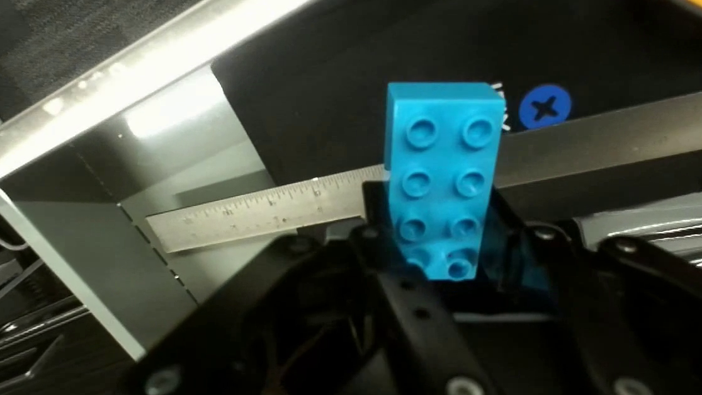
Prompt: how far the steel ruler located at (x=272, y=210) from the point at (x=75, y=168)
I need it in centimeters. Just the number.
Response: 12.7

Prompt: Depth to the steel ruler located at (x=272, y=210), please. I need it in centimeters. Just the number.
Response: 24.6

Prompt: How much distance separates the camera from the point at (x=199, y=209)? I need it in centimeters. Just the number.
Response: 25.7

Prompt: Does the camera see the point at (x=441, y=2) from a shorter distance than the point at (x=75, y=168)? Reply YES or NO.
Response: YES

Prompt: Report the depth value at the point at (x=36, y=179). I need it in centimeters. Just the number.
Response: 25.3

